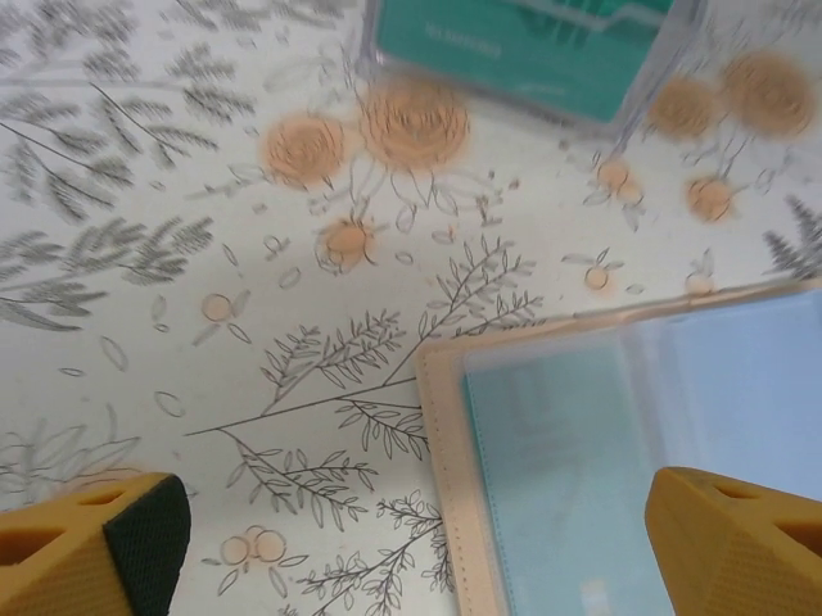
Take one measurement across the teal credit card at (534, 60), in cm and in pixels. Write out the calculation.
Real size ≈ 8.5 cm
Edge pixels: (398, 60), (645, 60)
Size in pixels = 645 - 398 = 247 px
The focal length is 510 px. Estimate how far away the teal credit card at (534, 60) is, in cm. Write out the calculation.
Depth = focal length · real size / size in pixels = 510 · 8.5 / 247 = 17.6 cm
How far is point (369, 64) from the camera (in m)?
0.19
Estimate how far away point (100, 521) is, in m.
0.07
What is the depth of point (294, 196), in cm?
17.9
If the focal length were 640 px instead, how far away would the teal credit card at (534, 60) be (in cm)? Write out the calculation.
Depth = focal length · real size / size in pixels = 640 · 8.5 / 247 = 22.0 cm
